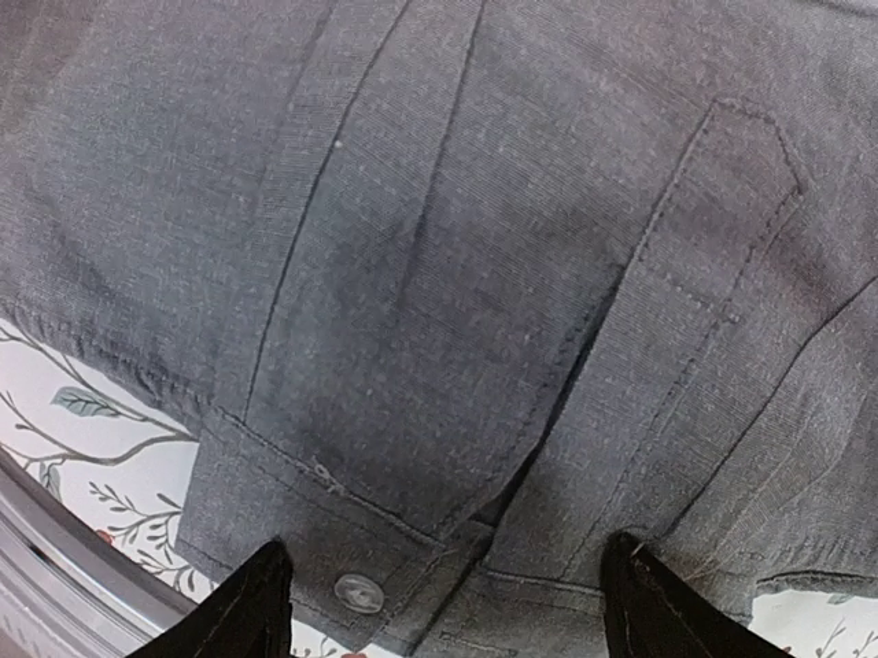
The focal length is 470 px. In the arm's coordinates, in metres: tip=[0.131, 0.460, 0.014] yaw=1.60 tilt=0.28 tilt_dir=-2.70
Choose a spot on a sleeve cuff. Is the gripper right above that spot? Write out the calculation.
Sleeve cuff: at (412, 549)
Spot straight below the gripper: (449, 558)
Offset right in the image ≈ -0.009 m
Offset up in the image ≈ 0.001 m
Image right, in the arm's axes = (cos(yaw), sin(yaw)) = (cos(1.60), sin(1.60)) = (-0.029, 1.000)
Image up, in the arm's axes = (-sin(yaw), cos(yaw)) = (-1.000, -0.029)
Move = offset right · image right + offset up · image up = -0.009 · (-0.029, 1.000) + 0.001 · (-1.000, -0.029) = (-0.001, -0.009) m
New position = tip + move = (0.131, 0.460) + (-0.001, -0.009) = (0.130, 0.451) m
Length of the move = √((-0.001)² + (-0.009)²) = 0.009 m
Lined up (within 0.02 m)? 0.009 < 0.02, so yes
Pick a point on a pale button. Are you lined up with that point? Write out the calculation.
Pale button: at (358, 592)
Spot straight below the gripper: (449, 558)
Offset right in the image ≈ -0.023 m
Offset up in the image ≈ -0.014 m
Image right, in the arm's axes = (cos(yaw), sin(yaw)) = (cos(1.60), sin(1.60)) = (-0.029, 1.000)
Image up, in the arm's axes = (-sin(yaw), cos(yaw)) = (-1.000, -0.029)
Move = offset right · image right + offset up · image up = -0.023 · (-0.029, 1.000) + (-0.014) · (-1.000, -0.029) = (0.015, -0.023) m
New position = tip + move = (0.131, 0.460) + (0.015, -0.023) = (0.146, 0.437) m
Length of the move = √(0.015² + (-0.023)²) = 0.027 m
Lined up (within 0.02 m)? 0.027 ≥ 0.02, so no
